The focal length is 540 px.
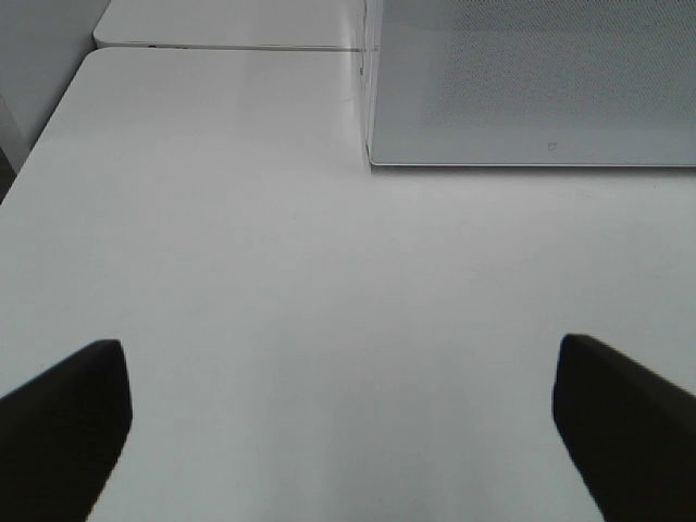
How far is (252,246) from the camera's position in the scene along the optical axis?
46.7 cm

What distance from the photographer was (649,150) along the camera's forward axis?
505 mm

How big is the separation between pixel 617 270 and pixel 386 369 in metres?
0.217

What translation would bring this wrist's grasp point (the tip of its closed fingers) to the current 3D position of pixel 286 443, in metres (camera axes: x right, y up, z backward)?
(-0.039, -0.104, -0.236)

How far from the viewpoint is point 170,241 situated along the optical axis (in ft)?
1.543

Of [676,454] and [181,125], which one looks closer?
[676,454]

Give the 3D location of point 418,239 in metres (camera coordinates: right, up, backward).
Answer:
(0.064, -0.002, -0.474)

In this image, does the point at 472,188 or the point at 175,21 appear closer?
the point at 472,188

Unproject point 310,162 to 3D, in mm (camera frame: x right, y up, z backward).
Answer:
(-36, 75, -540)

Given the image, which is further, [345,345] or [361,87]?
[361,87]

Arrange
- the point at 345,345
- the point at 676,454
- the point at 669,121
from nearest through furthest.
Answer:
the point at 676,454 → the point at 345,345 → the point at 669,121

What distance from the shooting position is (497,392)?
15.01 inches

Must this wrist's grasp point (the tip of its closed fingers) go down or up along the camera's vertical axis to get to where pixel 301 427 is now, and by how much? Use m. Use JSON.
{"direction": "down", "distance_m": 0.097}

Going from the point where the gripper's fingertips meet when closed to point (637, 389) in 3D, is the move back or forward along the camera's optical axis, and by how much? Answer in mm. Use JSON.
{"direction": "back", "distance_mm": 27}

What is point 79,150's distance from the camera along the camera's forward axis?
549mm

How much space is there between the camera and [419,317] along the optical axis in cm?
42.1

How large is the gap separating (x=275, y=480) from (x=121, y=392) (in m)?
0.255

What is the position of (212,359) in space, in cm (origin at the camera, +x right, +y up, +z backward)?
(-9.8, -9.0, -39.6)

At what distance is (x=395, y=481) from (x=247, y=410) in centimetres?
10.9

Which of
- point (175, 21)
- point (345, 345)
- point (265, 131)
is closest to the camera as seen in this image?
point (345, 345)

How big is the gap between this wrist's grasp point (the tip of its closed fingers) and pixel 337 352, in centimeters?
28.5

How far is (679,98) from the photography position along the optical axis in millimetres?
463

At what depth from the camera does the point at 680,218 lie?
491 millimetres

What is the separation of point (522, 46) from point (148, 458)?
1.323ft

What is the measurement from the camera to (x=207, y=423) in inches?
14.36

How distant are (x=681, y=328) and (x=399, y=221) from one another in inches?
9.30

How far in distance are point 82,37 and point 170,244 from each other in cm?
36.4
